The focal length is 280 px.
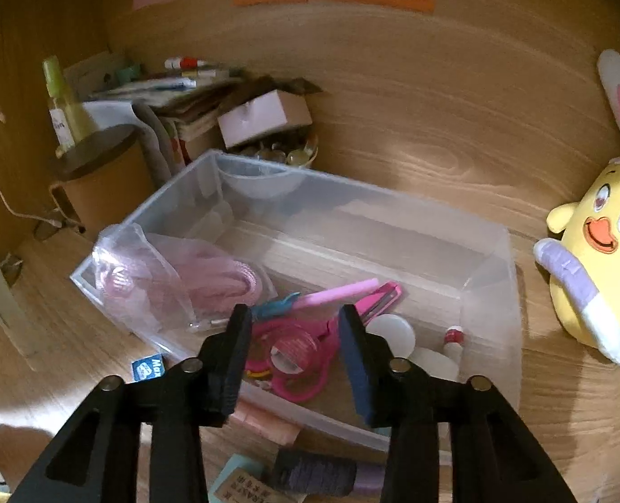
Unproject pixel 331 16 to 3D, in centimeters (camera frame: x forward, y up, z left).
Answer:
(19.5, 22.5, -2.5)

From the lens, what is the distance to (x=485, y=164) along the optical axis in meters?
0.241

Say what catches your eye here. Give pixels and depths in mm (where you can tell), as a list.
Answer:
- brown cylinder can [105, 176]: 173 mm
- pink stick [267, 423]: 140 mm
- purple-capped tube [321, 473]: 111 mm
- pink mesh bag [190, 280]
- yellow bunny-eared plush [599, 253]
- round pink jar [292, 349]: 163 mm

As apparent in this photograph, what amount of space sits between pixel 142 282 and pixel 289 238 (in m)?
0.160

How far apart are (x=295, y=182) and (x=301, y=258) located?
6.7 centimetres

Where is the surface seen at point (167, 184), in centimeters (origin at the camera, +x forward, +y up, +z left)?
(19.1, 5.2, 11.0)

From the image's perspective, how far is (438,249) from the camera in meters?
0.204

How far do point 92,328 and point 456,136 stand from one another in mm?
392

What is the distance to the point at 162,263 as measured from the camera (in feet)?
0.419

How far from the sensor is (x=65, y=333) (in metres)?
0.175

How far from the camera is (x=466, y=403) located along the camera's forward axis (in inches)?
2.40

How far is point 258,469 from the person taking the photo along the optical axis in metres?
0.125

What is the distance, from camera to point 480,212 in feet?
0.912

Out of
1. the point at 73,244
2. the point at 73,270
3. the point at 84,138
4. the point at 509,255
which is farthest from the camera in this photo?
the point at 73,244

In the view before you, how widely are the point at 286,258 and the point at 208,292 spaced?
104 millimetres

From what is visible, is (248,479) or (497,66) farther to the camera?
(497,66)

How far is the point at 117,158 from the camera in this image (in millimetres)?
176
